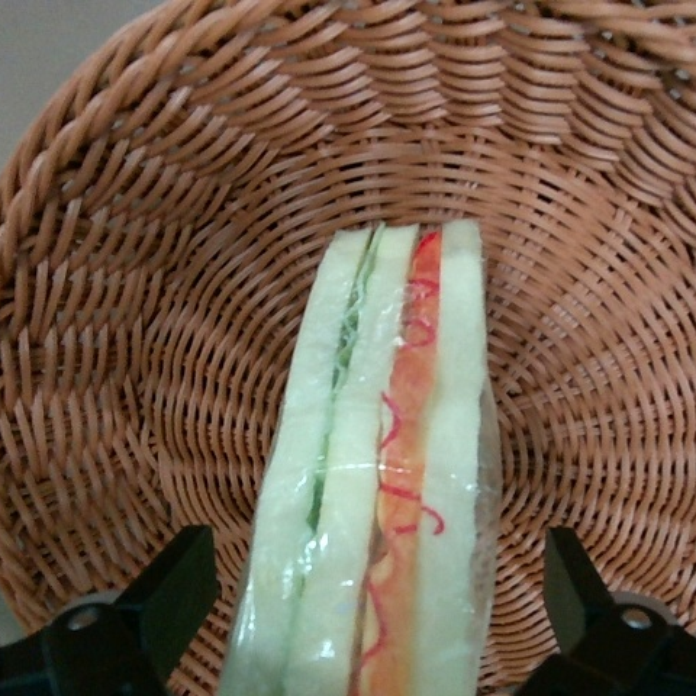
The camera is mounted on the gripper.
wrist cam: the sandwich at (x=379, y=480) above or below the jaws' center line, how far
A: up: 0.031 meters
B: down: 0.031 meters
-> A: up: 0.031 meters
